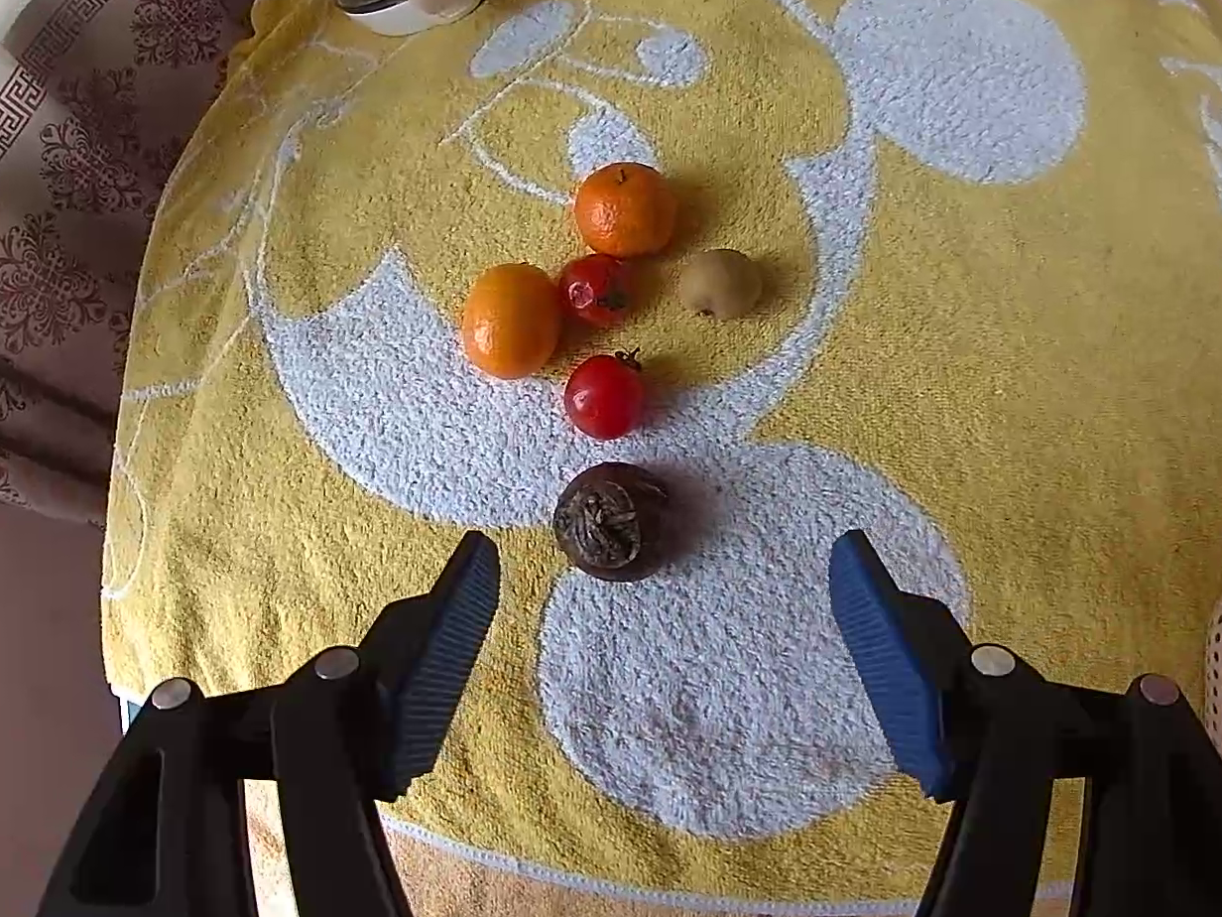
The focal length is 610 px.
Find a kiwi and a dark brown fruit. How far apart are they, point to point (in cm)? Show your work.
Kiwi: at (721, 284), depth ≈ 21.3 cm
Dark brown fruit: at (611, 520), depth ≈ 19.3 cm
Offset in the image plane ≈ 8.8 cm
Depth offset = 21.3 - 19.3 = 2.0 cm
Distance = sqrt(offset in the image plane^2 + depth offset^2) = sqrt(8.8^2 + 2.0^2) = 9.0 cm
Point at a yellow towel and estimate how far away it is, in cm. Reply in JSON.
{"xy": [1012, 353], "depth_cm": 20.4}
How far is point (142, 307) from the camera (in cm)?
30.7
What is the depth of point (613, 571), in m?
0.196
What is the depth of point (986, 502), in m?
0.191
